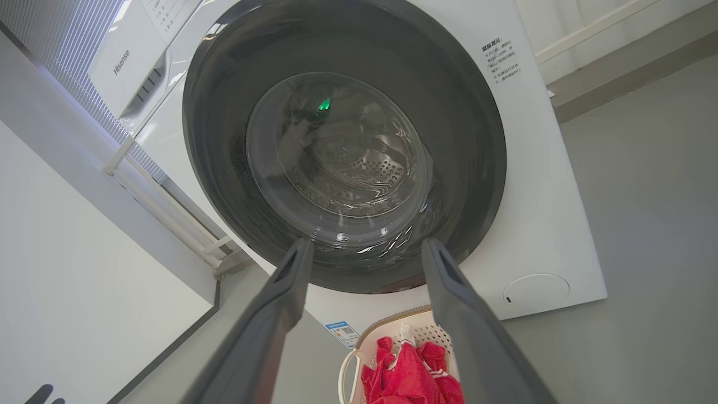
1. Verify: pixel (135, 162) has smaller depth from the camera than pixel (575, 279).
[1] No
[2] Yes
[1] No
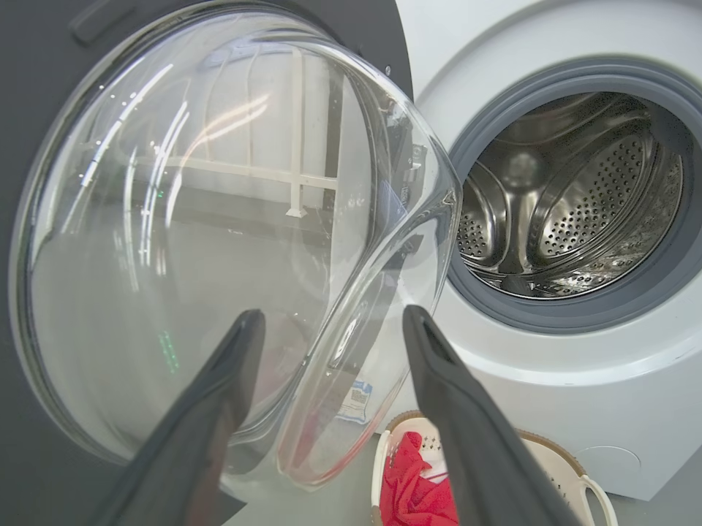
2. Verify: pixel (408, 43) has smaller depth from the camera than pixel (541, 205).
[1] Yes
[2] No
[1] Yes
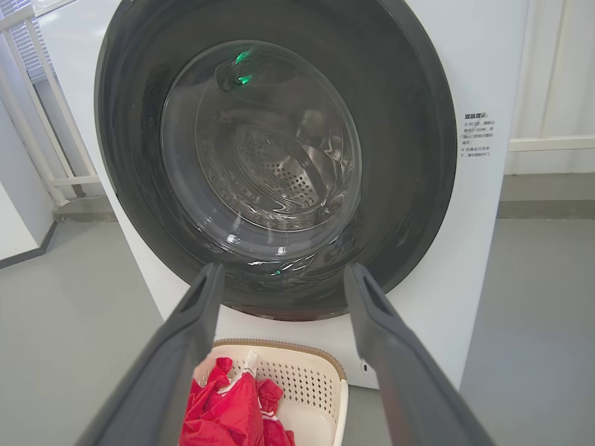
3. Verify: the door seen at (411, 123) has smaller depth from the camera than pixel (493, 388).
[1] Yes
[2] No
[1] Yes
